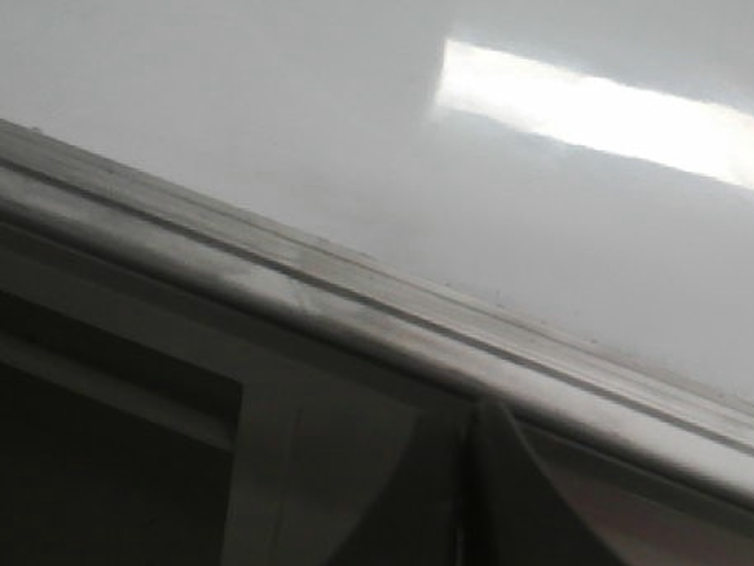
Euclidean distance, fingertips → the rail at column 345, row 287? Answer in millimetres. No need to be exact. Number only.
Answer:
82
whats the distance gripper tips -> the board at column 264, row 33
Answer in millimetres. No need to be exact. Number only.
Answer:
136
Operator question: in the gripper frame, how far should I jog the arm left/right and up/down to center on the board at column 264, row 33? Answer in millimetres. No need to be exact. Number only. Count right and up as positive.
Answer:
[-51, 49]
